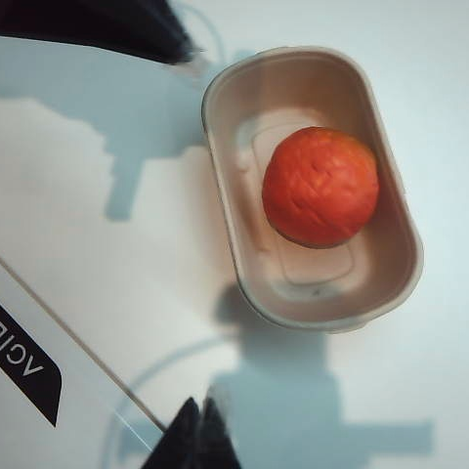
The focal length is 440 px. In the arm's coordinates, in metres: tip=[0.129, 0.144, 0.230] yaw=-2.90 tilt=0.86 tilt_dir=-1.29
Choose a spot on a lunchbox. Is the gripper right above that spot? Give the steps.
Lunchbox: pixel (225, 187)
Spot straight below the gripper: (248, 384)
Error right in the picture: about -0.015 m
Error up in the picture: about 0.121 m
Picture right, in the arm's axes = (cos(yaw), sin(yaw)) = (cos(-2.90), sin(-2.90)) = (-0.971, -0.239)
Picture up, in the arm's axes = (-sin(yaw), cos(yaw)) = (0.239, -0.971)
Move = error right * picture right + error up * picture up = -0.015 * (-0.971, -0.239) + 0.121 * (0.239, -0.971) = (0.043, -0.114) m
Goal = tip + move = (0.129, 0.144) + (0.043, -0.114) = (0.172, 0.030) m
Length of the move = sqrt(0.043^2 + (-0.114)^2) = 0.122 m
Lined up (within 0.02 m)? 0.122 >= 0.02, so no
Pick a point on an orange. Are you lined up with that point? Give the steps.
Orange: pixel (319, 187)
Spot straight below the gripper: (248, 384)
Error right in the picture: about 0.043 m
Error up in the picture: about 0.112 m
Picture right, in the arm's axes = (cos(yaw), sin(yaw)) = (cos(-2.90), sin(-2.90)) = (-0.971, -0.239)
Picture up, in the arm's axes = (-sin(yaw), cos(yaw)) = (0.239, -0.971)
Move = error right * picture right + error up * picture up = 0.043 * (-0.971, -0.239) + 0.112 * (0.239, -0.971) = (-0.015, -0.119) m
Goal = tip + move = (0.129, 0.144) + (-0.015, -0.119) = (0.114, 0.025) m
Length of the move = sqrt((-0.015)^2 + (-0.119)^2) = 0.120 m
Lined up (within 0.02 m)? 0.120 >= 0.02, so no
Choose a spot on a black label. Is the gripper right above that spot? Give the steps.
Black label: pixel (0, 342)
Spot straight below the gripper: (248, 384)
Error right in the picture: about -0.172 m
Error up in the picture: about 0.024 m
Picture right, in the arm's axes = (cos(yaw), sin(yaw)) = (cos(-2.90), sin(-2.90)) = (-0.971, -0.239)
Picture up, in the arm's axes = (-sin(yaw), cos(yaw)) = (0.239, -0.971)
Move = error right * picture right + error up * picture up = -0.172 * (-0.971, -0.239) + 0.024 * (0.239, -0.971) = (0.173, 0.018) m
Goal = tip + move = (0.129, 0.144) + (0.173, 0.018) = (0.302, 0.162) m
Length of the move = sqrt(0.173^2 + 0.018^2) = 0.174 m
Lined up (within 0.02 m)? 0.174 >= 0.02, so no
